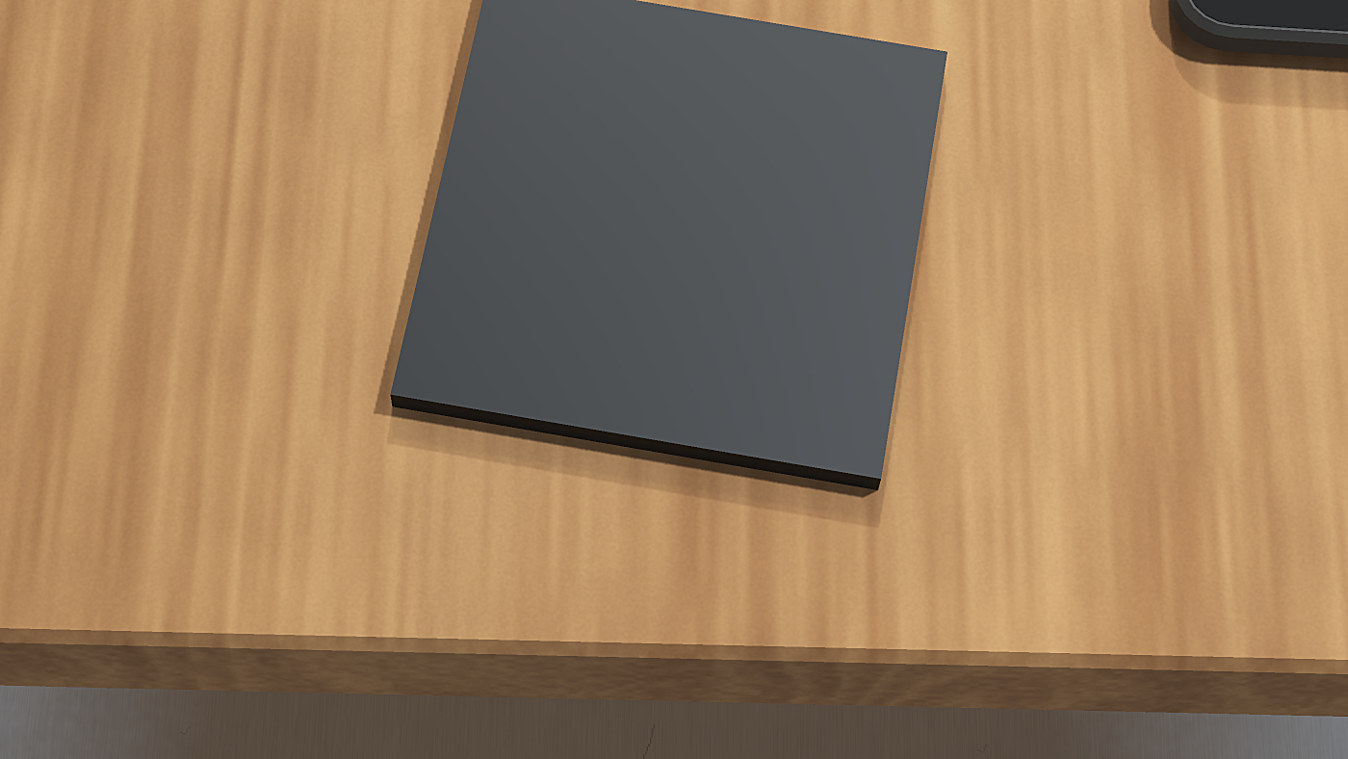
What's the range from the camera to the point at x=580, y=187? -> 52.3 cm
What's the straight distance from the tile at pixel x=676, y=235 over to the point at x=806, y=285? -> 2.6 cm
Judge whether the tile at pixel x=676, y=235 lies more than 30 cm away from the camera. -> yes
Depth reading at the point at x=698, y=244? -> 51.9 cm
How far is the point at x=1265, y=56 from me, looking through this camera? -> 54.5 cm
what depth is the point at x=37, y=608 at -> 49.3 cm
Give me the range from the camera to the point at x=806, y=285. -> 51.6 cm
